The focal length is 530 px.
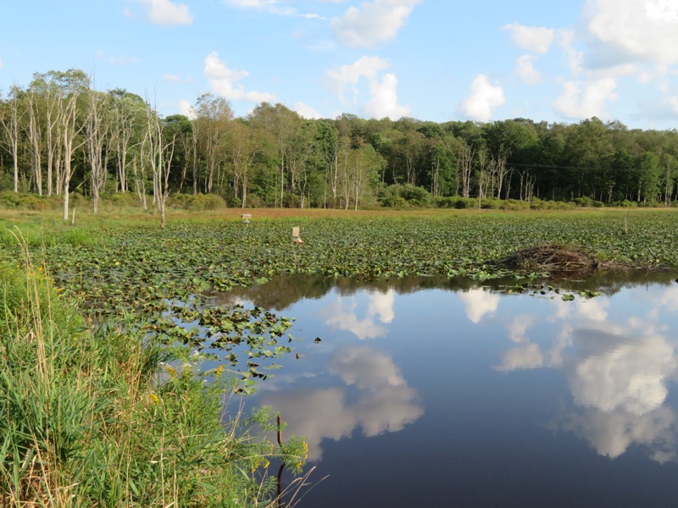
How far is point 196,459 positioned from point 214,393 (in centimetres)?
147

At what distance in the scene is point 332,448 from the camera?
4.90 meters

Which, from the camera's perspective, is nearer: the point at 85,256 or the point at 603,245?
the point at 85,256

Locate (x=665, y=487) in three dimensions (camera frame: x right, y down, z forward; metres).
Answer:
(2.66, 1.90, 4.29)

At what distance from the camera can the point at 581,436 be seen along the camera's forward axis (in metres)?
5.16

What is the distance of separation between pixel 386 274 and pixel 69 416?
1159 cm

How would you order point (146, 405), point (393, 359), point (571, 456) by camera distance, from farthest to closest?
point (393, 359) → point (571, 456) → point (146, 405)

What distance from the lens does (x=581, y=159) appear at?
6819 cm

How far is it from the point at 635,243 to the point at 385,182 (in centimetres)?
5587

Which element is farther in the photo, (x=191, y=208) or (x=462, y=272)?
(x=191, y=208)

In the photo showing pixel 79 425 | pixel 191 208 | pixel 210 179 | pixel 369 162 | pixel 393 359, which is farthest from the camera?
pixel 369 162

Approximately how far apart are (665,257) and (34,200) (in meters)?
34.1

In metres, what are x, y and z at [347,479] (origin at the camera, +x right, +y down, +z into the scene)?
(0.07, 1.89, 4.40)

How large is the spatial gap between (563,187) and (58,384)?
77463 millimetres

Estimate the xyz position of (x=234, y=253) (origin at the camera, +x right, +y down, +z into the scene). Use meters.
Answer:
(-3.41, -0.01, 17.14)

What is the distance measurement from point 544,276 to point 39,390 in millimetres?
13537

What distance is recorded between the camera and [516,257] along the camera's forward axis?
16.1 meters

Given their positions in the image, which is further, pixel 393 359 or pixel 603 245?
pixel 603 245

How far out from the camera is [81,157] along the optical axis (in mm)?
50094

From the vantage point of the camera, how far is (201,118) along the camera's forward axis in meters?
50.0

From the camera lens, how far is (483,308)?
1070cm

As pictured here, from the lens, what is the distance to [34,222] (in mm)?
23453

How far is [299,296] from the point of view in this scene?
38.1 ft
